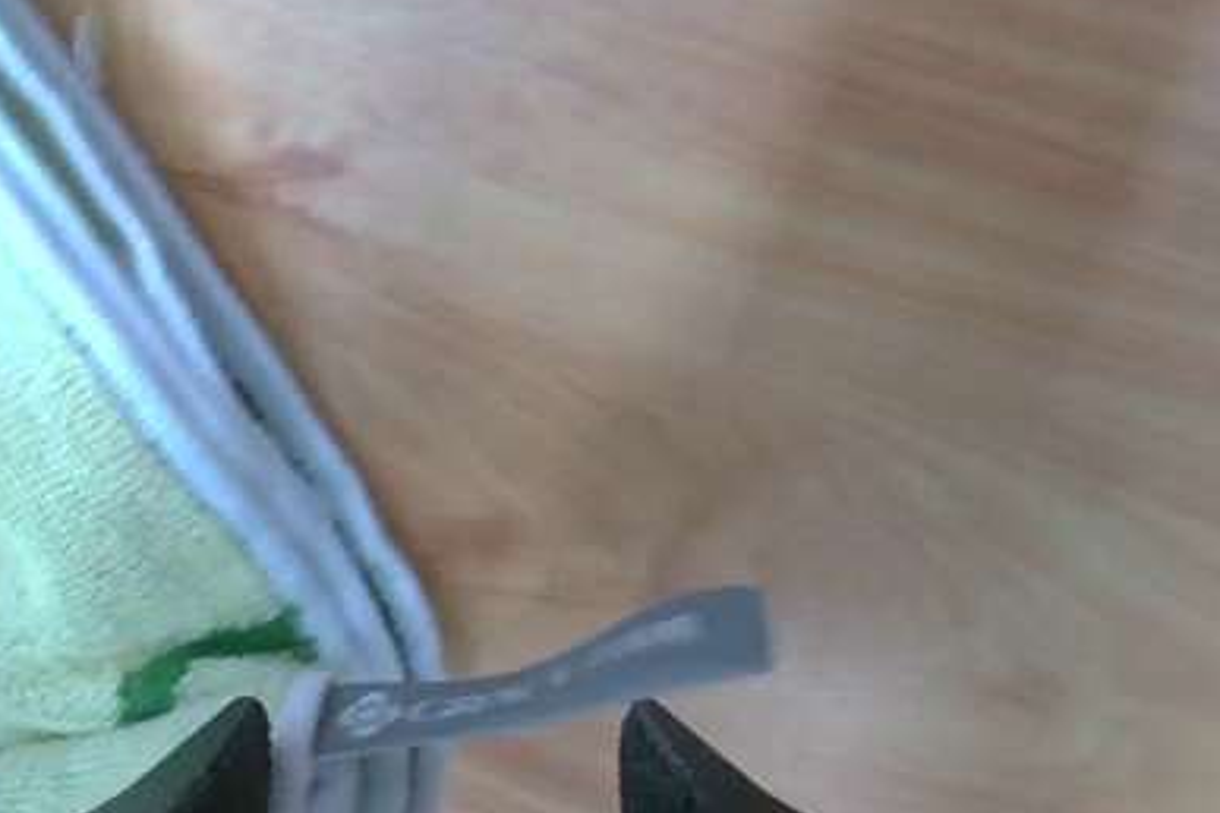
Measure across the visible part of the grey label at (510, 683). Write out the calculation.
Physical size ~ 5.9 cm
Edge pixels: (321, 729), (762, 624)
Apparent size = sqrt((762 - 321)**2 + (729 - 624)**2) = 453 px
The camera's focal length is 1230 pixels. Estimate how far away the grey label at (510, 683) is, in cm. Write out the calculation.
Depth = focal length * physical size / apparent size = 1230 * 5.9 / 453 = 16.0 cm
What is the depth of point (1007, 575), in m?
0.141
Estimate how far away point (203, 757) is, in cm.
12.0
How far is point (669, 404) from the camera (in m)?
0.145
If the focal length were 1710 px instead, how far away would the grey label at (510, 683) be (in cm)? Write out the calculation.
Depth = focal length * physical size / apparent size = 1710 * 5.9 / 453 = 22.3 cm
